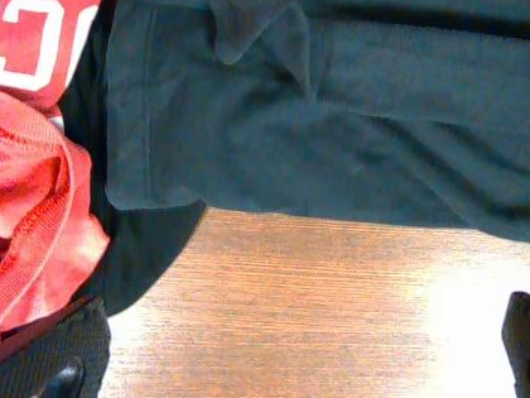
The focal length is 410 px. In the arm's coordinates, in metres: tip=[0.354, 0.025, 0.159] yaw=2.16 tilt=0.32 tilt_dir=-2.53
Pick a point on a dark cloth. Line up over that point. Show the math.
Dark cloth: pixel (449, 86)
Going straight down, the gripper lands at: (309, 192)
Gap right in the image ≈ 0.078 m
Gap up in the image ≈ 0.062 m
Image right, in the arm's axes = (cos(yaw), sin(yaw)) = (cos(2.16), sin(2.16)) = (-0.556, 0.831)
Image up, in the arm's axes = (-sin(yaw), cos(yaw)) = (-0.831, -0.556)
Move = gap right × image right + gap up × image up = 0.078 × (-0.556, 0.831) + 0.062 × (-0.831, -0.556) = (-0.095, 0.030) m
Goal = tip + move = (0.354, 0.025) + (-0.095, 0.030) = (0.259, 0.055) m
Distance to move = √((-0.095)² + 0.030²) = 0.100 m
Lined up already (within 0.02 m)? 0.100 ≥ 0.02, so no
